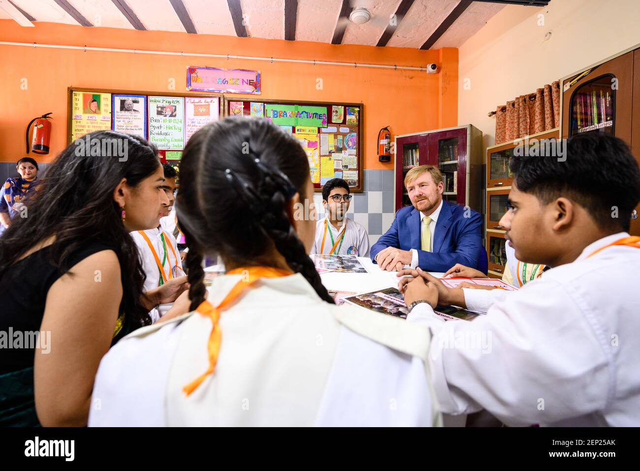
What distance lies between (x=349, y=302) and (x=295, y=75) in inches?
150

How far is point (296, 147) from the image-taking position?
683 millimetres

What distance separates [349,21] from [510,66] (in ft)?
6.10

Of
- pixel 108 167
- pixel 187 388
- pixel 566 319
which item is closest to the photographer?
pixel 187 388

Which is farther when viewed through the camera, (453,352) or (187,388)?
(453,352)

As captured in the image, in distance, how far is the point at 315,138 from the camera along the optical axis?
14.0 ft

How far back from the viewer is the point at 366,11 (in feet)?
11.5

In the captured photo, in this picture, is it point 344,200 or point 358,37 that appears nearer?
point 344,200

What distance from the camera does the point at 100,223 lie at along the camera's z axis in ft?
3.08

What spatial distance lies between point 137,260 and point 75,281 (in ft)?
0.85

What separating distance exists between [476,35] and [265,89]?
106 inches

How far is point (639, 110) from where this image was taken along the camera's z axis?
188cm

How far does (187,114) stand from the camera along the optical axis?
13.5 ft

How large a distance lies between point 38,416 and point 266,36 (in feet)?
14.5

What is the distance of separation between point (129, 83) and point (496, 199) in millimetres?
4505

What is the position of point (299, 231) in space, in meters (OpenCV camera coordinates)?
(-0.04, -0.01, 0.71)

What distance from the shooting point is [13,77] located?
389cm

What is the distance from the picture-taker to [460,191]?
3758 millimetres

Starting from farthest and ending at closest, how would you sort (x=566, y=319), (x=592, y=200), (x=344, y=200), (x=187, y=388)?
(x=344, y=200), (x=592, y=200), (x=566, y=319), (x=187, y=388)

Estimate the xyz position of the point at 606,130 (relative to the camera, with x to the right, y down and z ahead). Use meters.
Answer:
(1.83, -0.67, 2.10)

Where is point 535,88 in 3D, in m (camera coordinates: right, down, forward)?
(2.16, -1.48, 3.31)

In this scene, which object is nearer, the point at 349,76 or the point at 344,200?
the point at 344,200

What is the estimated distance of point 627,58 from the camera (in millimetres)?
1943
